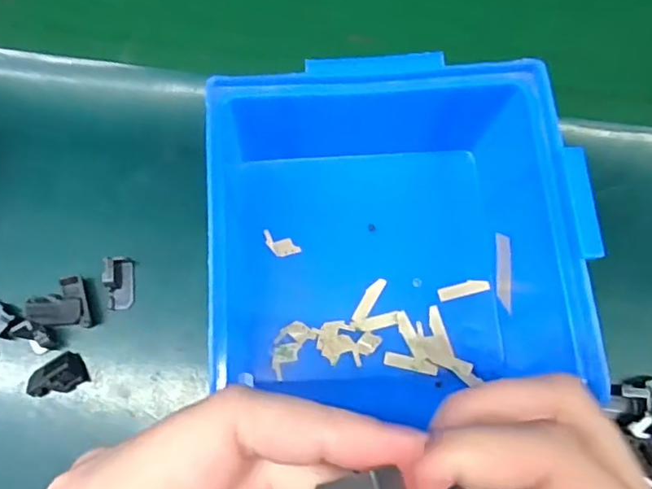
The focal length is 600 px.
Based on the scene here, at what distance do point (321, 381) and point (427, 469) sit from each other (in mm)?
103

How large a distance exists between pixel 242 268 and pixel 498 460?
5.49 inches

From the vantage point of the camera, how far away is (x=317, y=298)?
9.96 inches

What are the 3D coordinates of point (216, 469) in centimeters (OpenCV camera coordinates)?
(-2.5, 5.0, 13.1)

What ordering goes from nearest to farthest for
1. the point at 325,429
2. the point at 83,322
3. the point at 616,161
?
the point at 325,429 < the point at 83,322 < the point at 616,161

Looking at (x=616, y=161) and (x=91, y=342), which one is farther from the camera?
(x=616, y=161)

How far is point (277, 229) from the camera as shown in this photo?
0.26 m

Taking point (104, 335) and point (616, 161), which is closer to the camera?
point (104, 335)

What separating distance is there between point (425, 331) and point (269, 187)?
9.0 cm

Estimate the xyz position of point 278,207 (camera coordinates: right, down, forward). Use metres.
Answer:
(-0.021, -0.016, 0.261)

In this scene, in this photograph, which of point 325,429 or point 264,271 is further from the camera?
point 264,271

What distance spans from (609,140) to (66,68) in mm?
257

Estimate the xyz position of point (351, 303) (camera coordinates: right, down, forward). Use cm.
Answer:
(1.0, 2.5, 25.3)

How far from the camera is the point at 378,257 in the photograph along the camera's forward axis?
0.849 feet

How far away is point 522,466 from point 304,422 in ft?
0.17

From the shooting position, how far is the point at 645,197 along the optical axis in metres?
0.28

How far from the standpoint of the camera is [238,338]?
245 millimetres

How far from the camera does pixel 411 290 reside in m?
0.26

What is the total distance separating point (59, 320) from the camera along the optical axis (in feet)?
0.79

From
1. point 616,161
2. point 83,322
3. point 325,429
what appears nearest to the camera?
point 325,429

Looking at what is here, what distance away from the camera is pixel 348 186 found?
0.868 feet

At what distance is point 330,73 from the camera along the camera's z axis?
212 millimetres

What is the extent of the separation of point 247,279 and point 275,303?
1.5 cm
